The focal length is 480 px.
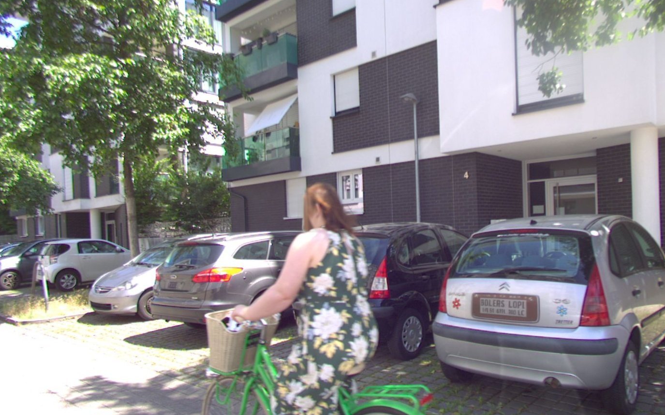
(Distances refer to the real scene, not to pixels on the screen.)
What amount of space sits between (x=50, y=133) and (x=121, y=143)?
5.88ft

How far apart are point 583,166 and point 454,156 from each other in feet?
20.6

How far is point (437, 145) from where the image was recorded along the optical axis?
39.1 feet

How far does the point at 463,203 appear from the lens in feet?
37.5

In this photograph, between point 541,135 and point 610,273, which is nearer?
point 610,273

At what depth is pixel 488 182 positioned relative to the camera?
11.7 m

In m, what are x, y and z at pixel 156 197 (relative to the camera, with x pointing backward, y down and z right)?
(-24.15, -0.43, -8.44)

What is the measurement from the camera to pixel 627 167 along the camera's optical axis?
34.4 feet

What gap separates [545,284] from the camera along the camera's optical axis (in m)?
3.50

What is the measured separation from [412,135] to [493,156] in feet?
6.95

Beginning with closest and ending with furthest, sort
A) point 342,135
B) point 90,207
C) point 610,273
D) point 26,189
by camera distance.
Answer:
point 610,273, point 342,135, point 26,189, point 90,207

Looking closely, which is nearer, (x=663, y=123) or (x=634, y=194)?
(x=663, y=123)

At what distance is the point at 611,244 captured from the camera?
3.59 metres

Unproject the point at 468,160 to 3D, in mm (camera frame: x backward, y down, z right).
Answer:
(-11340, -1092, 3257)

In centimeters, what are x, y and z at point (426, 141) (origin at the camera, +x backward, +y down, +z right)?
(-1213, -160, 239)

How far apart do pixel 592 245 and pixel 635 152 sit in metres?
6.12

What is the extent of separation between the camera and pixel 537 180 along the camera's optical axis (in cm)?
1278

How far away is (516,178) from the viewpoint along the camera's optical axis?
505 inches

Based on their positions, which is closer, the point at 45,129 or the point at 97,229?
the point at 45,129

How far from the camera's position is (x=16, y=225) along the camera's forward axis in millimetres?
45286

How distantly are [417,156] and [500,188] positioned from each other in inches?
89.1

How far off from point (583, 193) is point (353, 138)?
7806 mm

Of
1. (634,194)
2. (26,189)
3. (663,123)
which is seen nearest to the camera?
(663,123)
